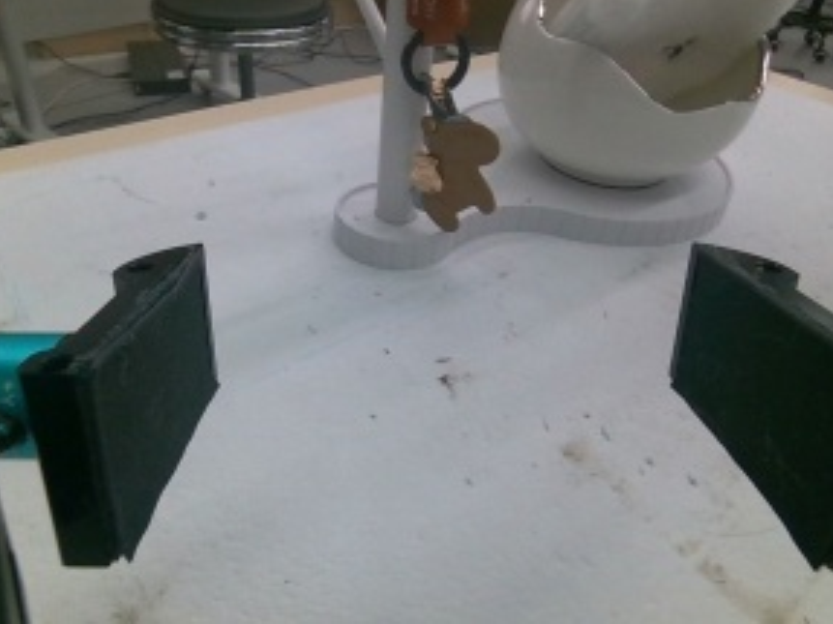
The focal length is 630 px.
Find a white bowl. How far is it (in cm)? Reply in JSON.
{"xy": [599, 108], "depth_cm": 30.0}
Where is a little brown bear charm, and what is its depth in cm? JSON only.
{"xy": [457, 172], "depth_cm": 27.3}
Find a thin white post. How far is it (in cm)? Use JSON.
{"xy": [404, 88], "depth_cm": 26.6}
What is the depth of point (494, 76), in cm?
52.3
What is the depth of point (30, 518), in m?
0.18
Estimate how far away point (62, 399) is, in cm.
6.6
